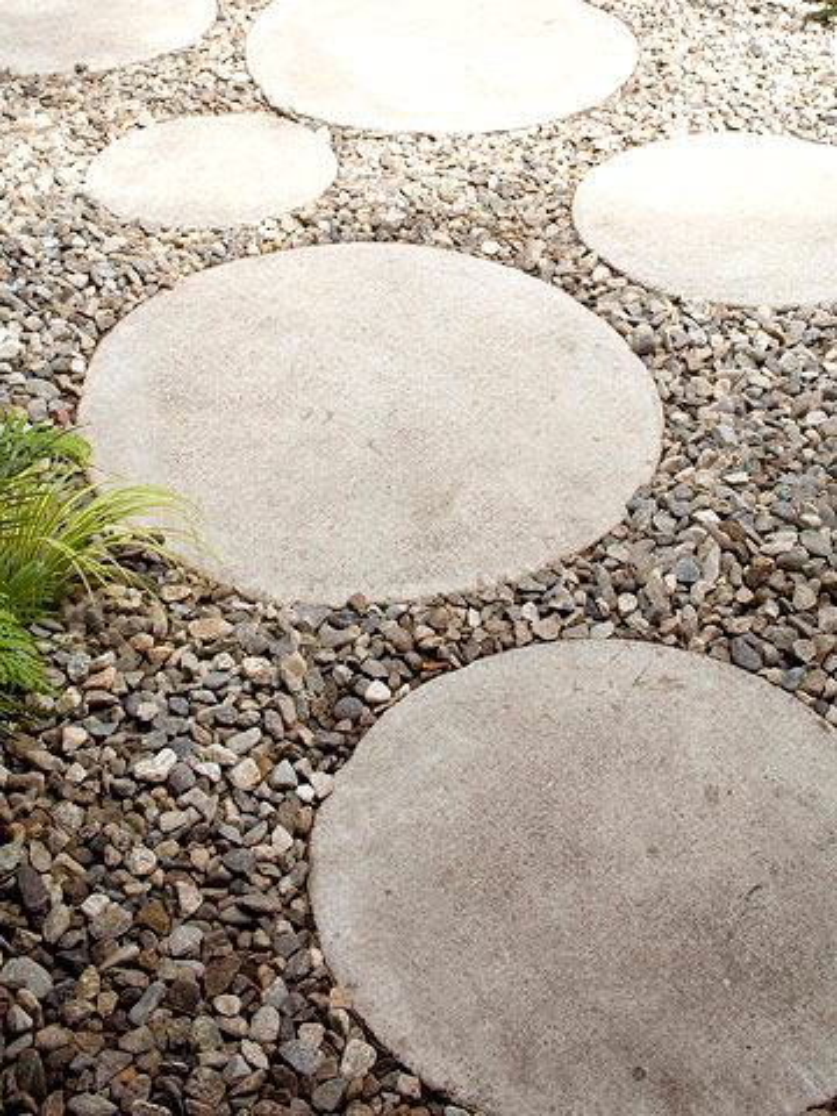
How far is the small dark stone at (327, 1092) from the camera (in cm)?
168.2
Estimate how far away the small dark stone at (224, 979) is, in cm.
180.1
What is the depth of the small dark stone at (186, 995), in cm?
177.1
